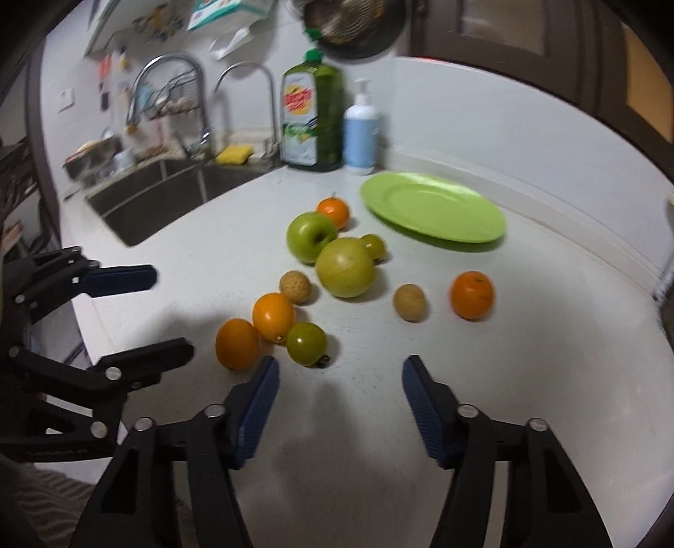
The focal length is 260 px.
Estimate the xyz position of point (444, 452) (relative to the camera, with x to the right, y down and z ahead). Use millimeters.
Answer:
(30, 47, 60)

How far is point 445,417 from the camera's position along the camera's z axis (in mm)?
70

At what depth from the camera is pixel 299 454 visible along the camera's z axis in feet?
0.429

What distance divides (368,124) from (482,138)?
0.212 metres

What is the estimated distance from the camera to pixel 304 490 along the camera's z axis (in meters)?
0.114

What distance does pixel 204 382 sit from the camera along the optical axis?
0.159 m

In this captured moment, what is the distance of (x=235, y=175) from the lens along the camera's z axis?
568 millimetres

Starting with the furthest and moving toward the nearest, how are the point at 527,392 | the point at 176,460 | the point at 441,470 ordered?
the point at 527,392 > the point at 441,470 > the point at 176,460

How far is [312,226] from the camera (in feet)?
0.752

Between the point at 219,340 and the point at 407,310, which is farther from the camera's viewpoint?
the point at 407,310

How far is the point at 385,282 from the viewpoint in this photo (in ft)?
0.792

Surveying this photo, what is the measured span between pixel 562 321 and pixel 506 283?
0.273 feet

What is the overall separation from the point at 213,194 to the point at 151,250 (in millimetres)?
460

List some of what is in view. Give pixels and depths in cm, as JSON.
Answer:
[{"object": "orange", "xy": [237, 344], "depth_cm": 15.6}, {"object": "small green fruit", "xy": [306, 342], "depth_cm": 16.3}]

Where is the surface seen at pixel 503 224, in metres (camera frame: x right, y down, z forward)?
(0.230, -0.093, 0.309)

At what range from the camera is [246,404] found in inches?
3.18

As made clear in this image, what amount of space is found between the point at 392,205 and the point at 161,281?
1.032 feet

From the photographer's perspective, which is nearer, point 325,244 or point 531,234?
point 325,244
